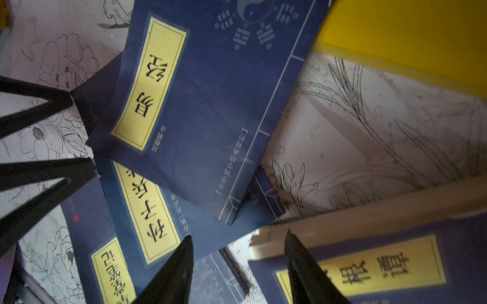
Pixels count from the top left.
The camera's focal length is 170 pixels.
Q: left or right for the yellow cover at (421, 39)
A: Right
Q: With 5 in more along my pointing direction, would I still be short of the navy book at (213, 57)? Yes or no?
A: No
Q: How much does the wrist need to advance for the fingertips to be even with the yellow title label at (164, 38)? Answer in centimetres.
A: Approximately 9.2 cm
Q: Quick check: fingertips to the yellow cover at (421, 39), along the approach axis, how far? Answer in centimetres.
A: Approximately 5.9 cm
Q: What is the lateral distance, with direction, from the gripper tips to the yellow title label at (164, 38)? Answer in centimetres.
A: 5.9 cm to the left
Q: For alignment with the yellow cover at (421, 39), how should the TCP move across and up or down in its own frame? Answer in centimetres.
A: 11.0 cm to the right and 9.7 cm up
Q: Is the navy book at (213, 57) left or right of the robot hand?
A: Left
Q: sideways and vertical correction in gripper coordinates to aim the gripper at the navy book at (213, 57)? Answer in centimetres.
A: 2.0 cm to the left and 8.8 cm up
